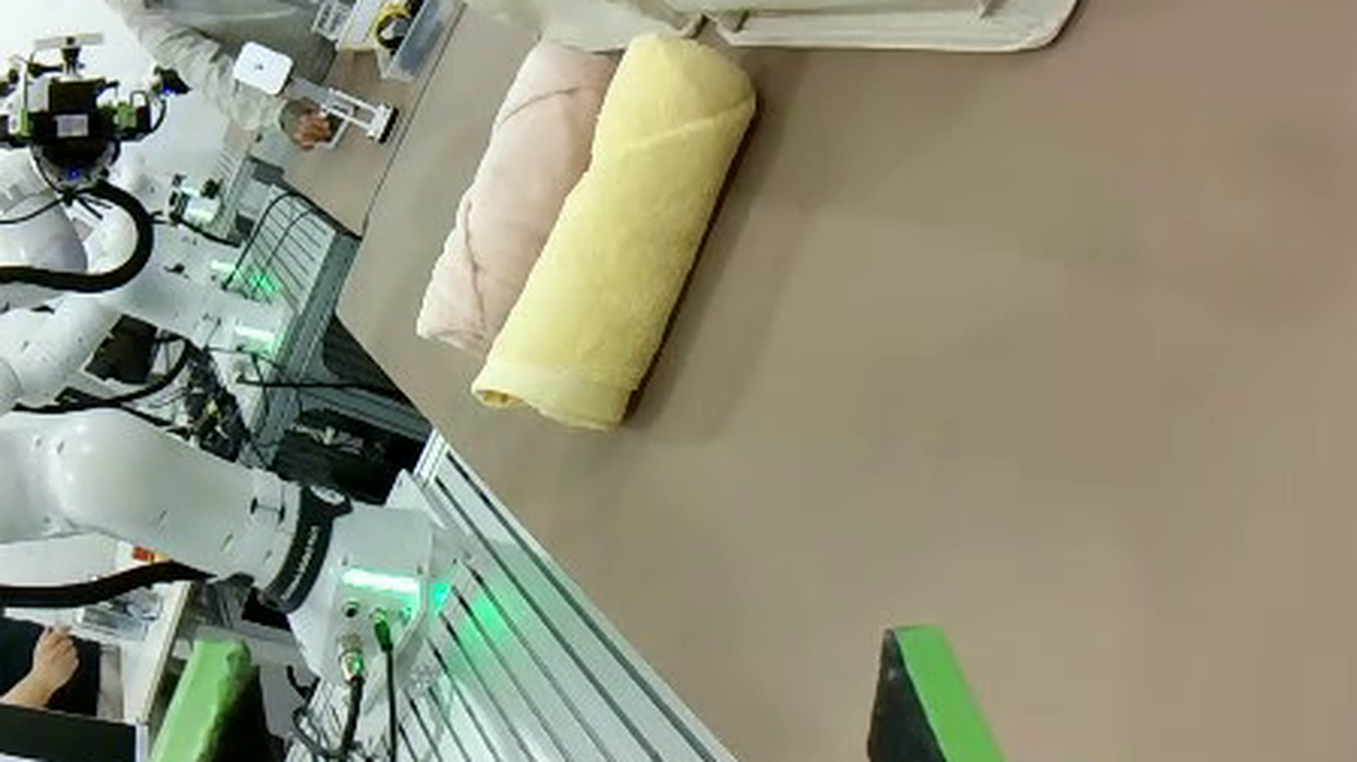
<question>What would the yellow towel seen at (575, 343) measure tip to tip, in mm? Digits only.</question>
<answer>209</answer>
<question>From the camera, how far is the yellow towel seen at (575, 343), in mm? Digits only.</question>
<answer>559</answer>
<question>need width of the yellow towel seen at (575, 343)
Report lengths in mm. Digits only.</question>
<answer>73</answer>
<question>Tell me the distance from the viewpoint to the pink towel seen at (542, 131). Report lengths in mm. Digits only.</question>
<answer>696</answer>
